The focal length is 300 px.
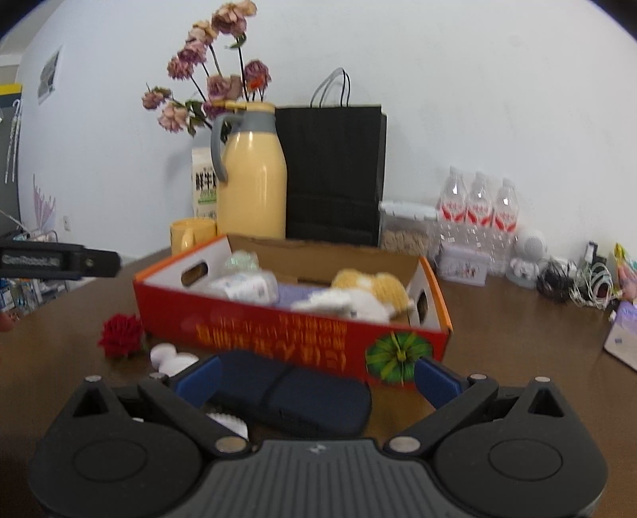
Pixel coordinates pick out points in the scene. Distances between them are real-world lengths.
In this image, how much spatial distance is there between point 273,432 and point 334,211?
0.48m

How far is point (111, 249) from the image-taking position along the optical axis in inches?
42.17

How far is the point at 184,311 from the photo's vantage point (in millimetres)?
275

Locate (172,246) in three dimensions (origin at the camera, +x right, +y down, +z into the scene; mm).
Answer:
(-287, -80, 527)

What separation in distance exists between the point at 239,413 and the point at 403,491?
0.19 m

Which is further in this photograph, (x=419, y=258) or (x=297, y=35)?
(x=297, y=35)

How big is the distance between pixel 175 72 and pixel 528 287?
3.120 ft

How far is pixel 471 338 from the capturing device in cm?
35.0

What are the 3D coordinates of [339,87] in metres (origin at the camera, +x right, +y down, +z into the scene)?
(0.048, -0.482, 0.595)

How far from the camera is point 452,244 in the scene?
1.843 feet

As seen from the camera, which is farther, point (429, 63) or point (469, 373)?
point (429, 63)

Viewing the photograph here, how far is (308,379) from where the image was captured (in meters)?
0.23

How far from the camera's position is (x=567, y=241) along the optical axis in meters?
0.54

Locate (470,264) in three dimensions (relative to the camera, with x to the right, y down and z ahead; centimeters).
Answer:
(29.6, -4.5, 52.6)

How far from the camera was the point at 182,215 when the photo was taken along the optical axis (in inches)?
34.45

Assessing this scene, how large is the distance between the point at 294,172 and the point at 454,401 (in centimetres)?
61.6

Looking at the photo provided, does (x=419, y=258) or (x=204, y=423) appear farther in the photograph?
(x=419, y=258)

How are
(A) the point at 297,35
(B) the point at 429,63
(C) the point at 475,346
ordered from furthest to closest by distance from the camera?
(A) the point at 297,35 → (B) the point at 429,63 → (C) the point at 475,346

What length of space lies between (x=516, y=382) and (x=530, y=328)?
0.532 feet

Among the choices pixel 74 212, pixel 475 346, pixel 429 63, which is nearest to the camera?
pixel 475 346

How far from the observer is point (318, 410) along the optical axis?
19.7 cm

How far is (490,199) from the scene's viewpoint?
0.56 m

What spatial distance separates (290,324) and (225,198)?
356 millimetres
